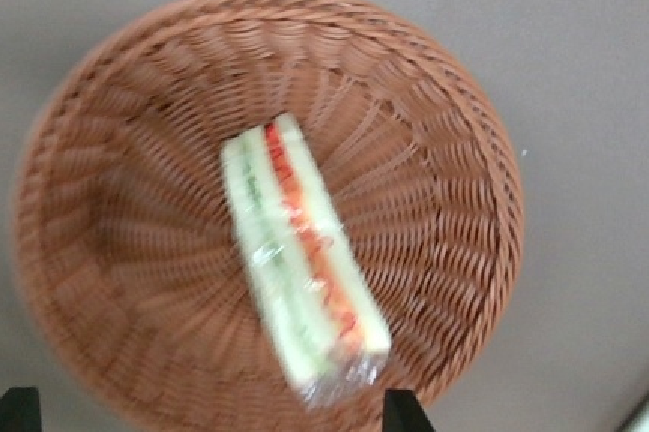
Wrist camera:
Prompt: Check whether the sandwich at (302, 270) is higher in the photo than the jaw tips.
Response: yes

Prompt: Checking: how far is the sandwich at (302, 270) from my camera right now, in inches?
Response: 11.4 inches

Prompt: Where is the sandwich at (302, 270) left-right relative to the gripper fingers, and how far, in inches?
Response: 1.3 inches right

